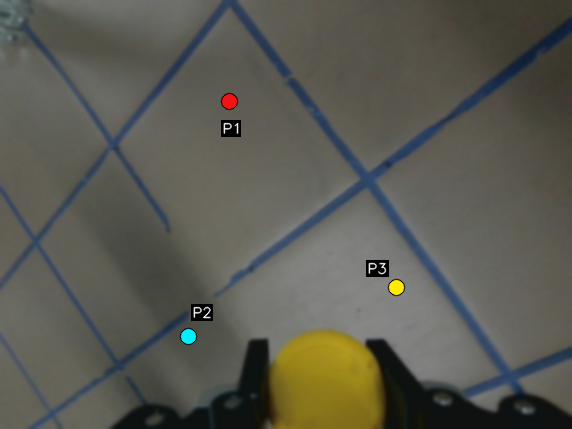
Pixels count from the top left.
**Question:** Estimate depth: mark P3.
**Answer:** around 43.6 centimetres

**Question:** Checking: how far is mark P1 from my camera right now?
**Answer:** around 46.4 centimetres

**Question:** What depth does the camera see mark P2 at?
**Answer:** around 57.5 centimetres

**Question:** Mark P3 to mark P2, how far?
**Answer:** around 30.2 centimetres

